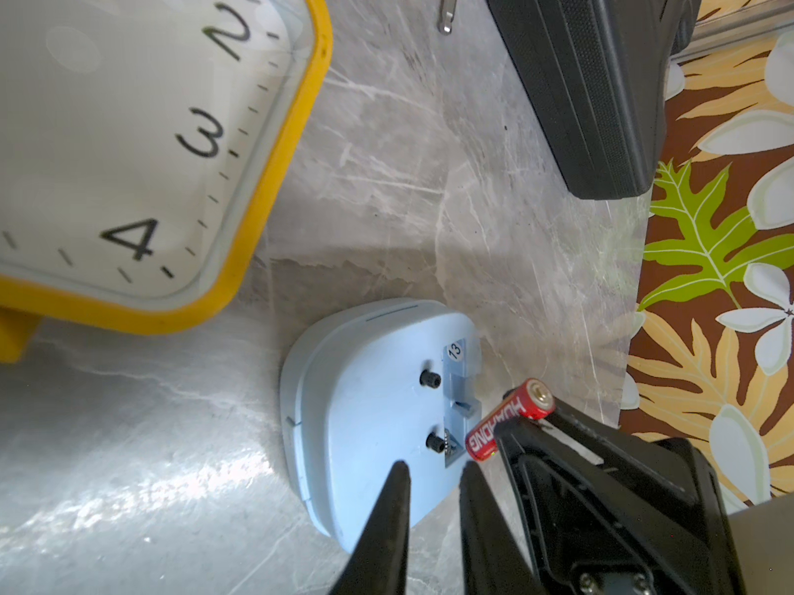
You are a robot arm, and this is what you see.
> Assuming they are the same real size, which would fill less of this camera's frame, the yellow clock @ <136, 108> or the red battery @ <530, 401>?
the red battery
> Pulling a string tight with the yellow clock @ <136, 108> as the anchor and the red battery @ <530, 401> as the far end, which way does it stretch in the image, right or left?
right
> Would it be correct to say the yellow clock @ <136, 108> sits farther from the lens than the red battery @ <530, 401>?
no
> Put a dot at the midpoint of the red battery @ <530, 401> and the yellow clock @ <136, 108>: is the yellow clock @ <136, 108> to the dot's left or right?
left
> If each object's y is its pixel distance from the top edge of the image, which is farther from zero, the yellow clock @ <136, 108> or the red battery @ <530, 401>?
the red battery
